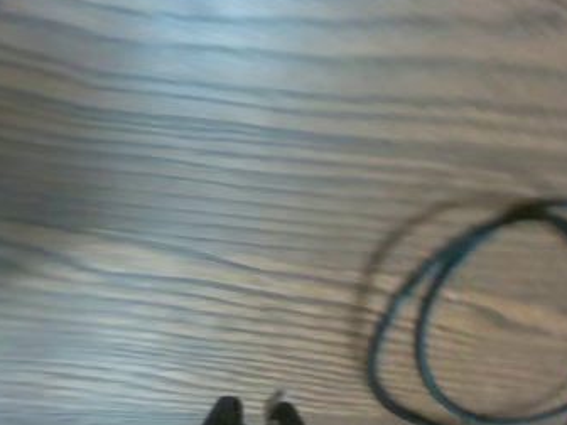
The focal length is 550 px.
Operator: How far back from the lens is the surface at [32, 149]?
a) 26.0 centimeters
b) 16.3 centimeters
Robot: b
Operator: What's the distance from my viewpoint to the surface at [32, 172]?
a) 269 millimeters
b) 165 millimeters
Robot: b
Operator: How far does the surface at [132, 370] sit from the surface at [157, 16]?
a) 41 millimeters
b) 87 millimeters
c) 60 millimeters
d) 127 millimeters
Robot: d
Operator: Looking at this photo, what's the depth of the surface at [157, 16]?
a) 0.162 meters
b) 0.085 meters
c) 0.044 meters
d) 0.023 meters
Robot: a
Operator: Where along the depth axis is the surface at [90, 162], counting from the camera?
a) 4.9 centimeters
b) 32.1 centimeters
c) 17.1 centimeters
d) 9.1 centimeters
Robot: c
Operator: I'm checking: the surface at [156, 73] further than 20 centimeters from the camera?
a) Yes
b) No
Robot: b
